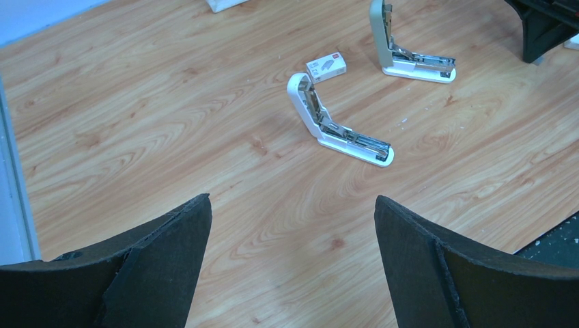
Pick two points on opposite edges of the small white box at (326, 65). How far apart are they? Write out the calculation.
True size ≈ 3.5 cm
Opposite edges: (323, 56), (330, 77)
Size in the image = √((330 − 323)² + (77 − 56)²) = 22 px
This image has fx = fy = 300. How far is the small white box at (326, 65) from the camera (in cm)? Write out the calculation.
Distance = focal length × true size / size in the image = 300 × 3.5 / 22 = 47.7 cm
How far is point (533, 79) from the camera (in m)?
0.428
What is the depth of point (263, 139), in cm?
42.4
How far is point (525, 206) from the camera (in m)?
0.365
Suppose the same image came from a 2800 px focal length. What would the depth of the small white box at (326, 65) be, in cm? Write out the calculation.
Distance = focal length × true size / size in the image = 2800 × 3.5 / 22 = 445.5 cm
